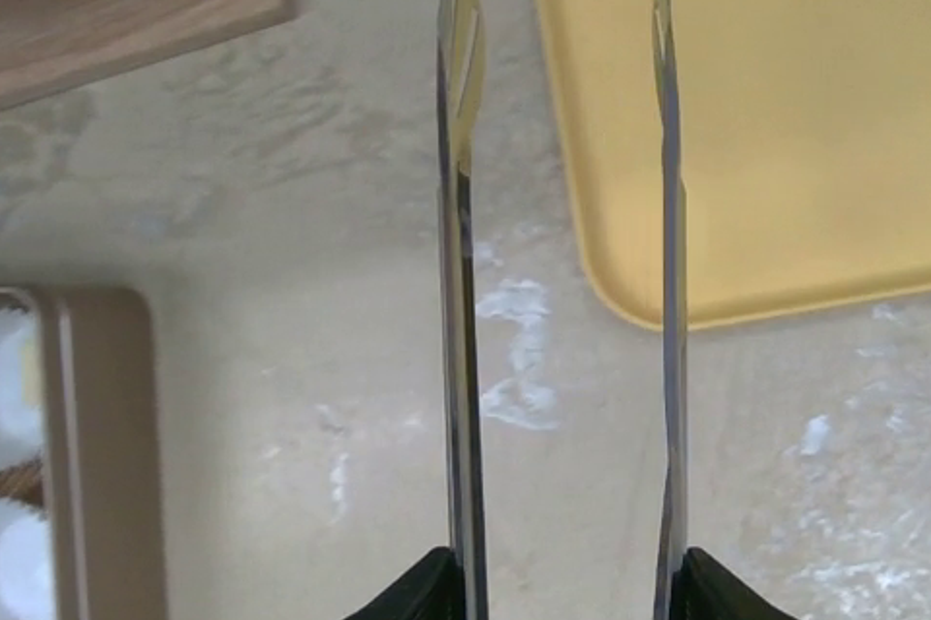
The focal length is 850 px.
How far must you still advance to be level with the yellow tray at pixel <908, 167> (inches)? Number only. 7.3
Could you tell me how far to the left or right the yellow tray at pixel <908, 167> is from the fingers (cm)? 12.4 right
